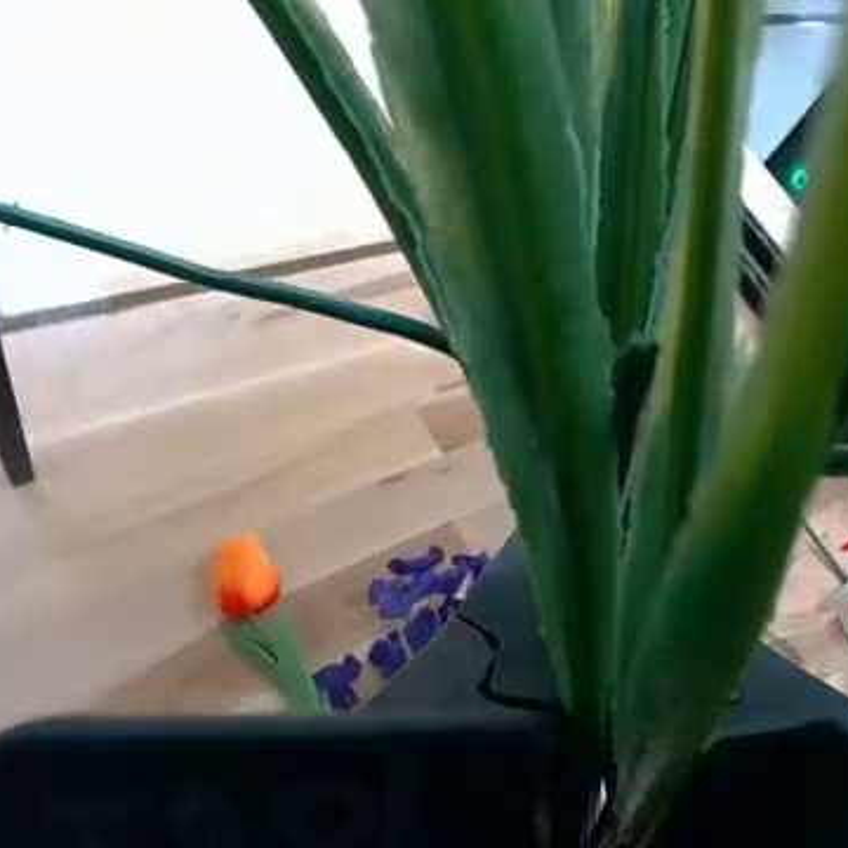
how wide would u say the orange tulip at pixel (246,573) is
Use inches. Reply in plain English.
The orange tulip at pixel (246,573) is approximately 1.3 in in width.
